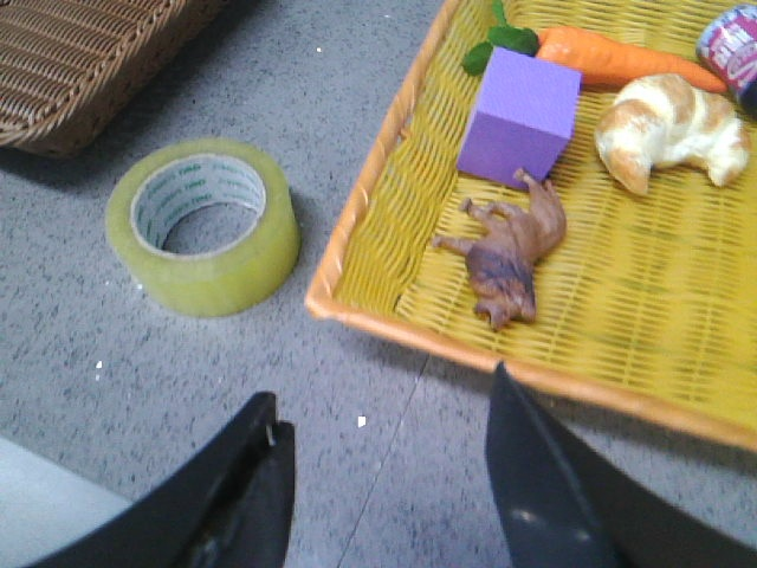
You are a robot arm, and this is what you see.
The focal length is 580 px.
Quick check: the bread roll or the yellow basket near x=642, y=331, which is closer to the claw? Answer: the yellow basket
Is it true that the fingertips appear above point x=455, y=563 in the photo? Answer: yes
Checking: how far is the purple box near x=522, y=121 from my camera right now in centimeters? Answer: around 35.6 centimeters
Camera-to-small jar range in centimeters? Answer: around 42.0 centimeters
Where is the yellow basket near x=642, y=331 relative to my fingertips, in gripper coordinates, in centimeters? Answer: 15.4 centimeters right, 8.6 centimeters down, 21.6 centimeters forward
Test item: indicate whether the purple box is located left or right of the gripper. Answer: right
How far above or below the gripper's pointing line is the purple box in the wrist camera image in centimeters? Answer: 3.1 centimeters up
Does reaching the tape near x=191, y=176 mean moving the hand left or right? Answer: left
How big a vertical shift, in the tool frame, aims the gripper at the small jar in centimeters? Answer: 7.3 centimeters up
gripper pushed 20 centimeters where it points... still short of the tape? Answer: yes
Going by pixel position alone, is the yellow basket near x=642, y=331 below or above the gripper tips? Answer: above
